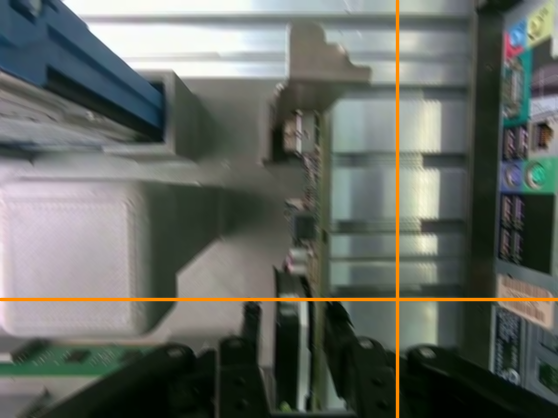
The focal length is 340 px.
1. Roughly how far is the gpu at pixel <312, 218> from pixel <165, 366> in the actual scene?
7 cm
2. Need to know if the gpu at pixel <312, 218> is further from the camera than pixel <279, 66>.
No
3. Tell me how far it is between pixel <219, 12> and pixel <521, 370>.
27 cm
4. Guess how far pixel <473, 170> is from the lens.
19 cm
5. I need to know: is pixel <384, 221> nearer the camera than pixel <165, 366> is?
No
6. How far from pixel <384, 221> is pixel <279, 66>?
11 cm
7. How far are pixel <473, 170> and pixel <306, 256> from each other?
12 cm
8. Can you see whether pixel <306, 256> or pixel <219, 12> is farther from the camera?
Pixel <219, 12>
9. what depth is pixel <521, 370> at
19 cm
